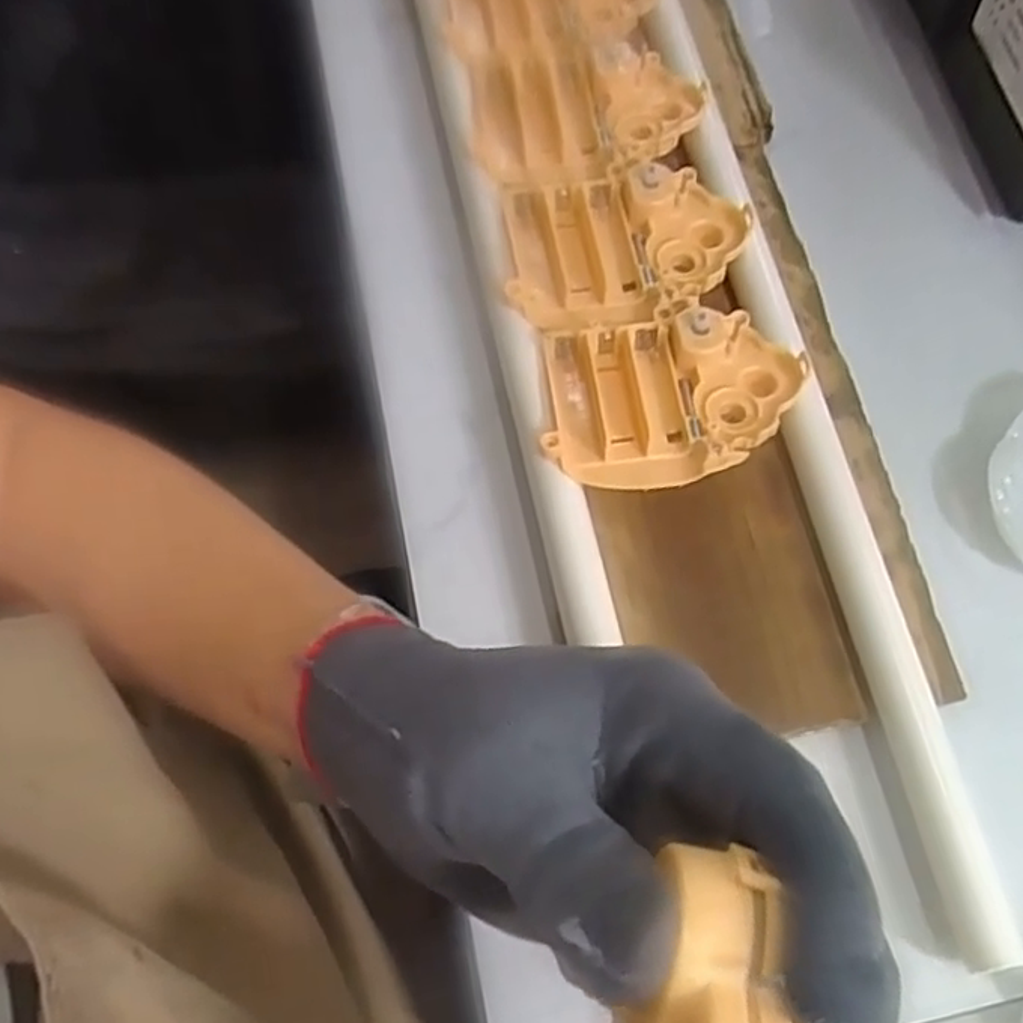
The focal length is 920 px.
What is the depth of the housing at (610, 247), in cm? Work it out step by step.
Endpoints: (506, 282), (748, 228)
Actual span ≈ 10.3 cm
Apparent span = √((748 − 506)² + (282 − 228)²) = 248 px
Distance from the camera = focal length × actual span ÷ apparent span = 920 × 10.3 ÷ 248 = 38.2 cm
